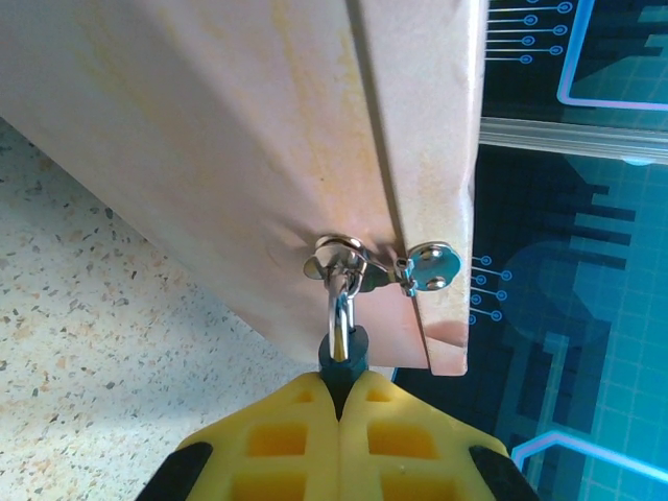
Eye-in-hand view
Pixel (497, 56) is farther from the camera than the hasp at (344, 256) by 54 cm.
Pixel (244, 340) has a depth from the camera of 25 cm.
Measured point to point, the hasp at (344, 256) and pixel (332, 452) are 5 cm apart.
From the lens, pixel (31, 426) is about 14 cm away.
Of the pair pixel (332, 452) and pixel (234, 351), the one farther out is pixel (234, 351).
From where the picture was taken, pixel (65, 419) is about 16 cm away.
